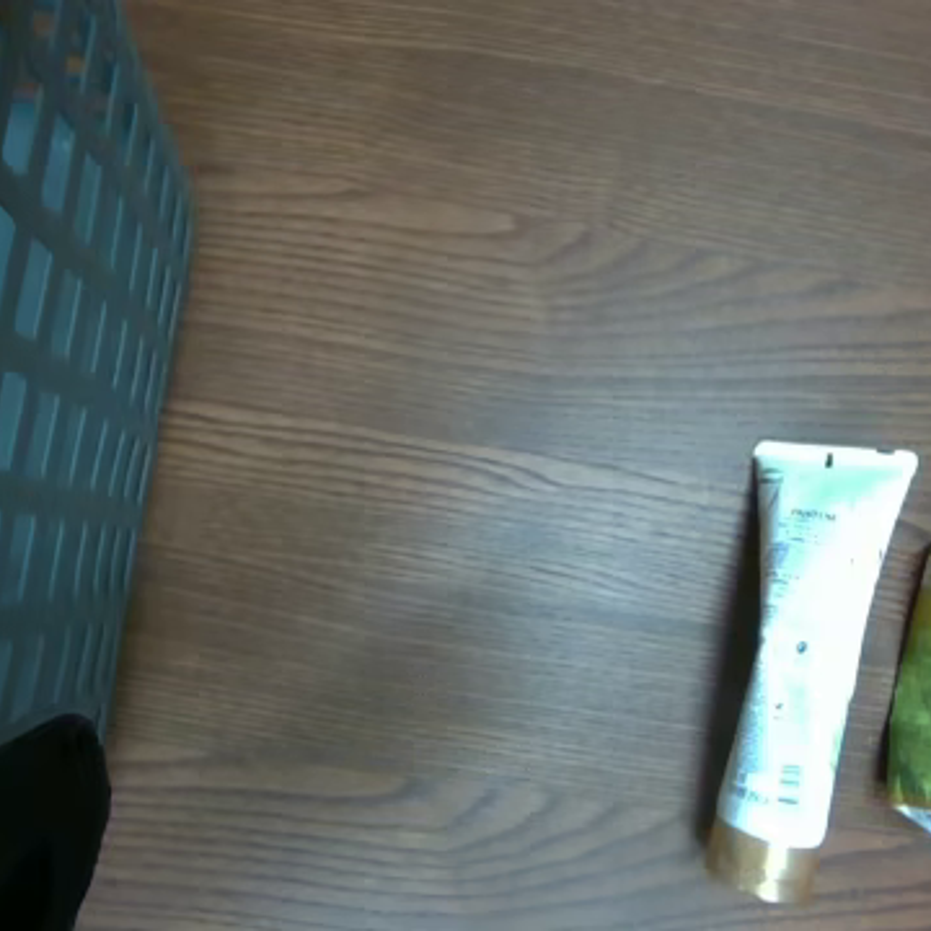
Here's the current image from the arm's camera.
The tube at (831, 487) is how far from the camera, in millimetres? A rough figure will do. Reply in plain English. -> Estimated at 397 mm.
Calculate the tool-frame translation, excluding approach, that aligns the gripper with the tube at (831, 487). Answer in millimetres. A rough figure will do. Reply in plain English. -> Go 140 mm right and 111 mm down.
